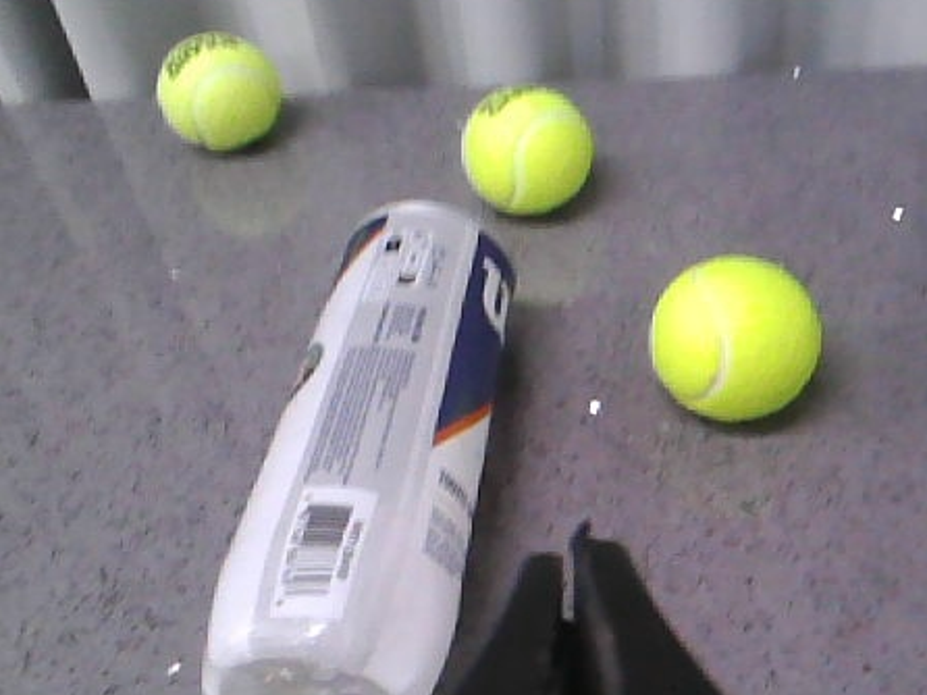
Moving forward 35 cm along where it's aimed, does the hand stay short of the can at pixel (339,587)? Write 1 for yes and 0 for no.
0
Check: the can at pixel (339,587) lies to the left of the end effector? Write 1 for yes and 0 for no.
1
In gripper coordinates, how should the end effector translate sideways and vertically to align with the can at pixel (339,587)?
left: 6.5 cm / down: 9.4 cm
